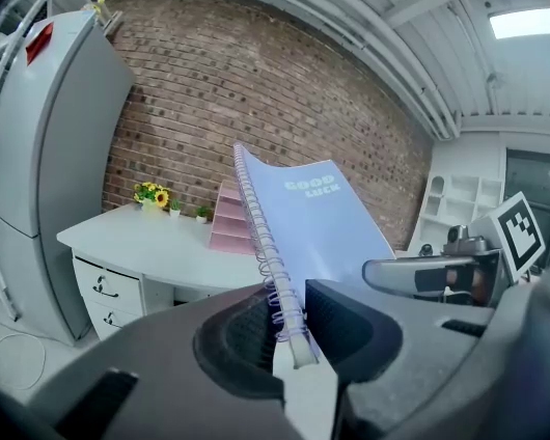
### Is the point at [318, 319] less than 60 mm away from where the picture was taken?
No.

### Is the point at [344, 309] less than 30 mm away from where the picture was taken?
No.

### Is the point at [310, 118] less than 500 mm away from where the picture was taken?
No.

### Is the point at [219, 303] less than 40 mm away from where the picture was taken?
No.

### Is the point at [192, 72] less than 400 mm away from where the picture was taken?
No.

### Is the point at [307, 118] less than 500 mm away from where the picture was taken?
No.

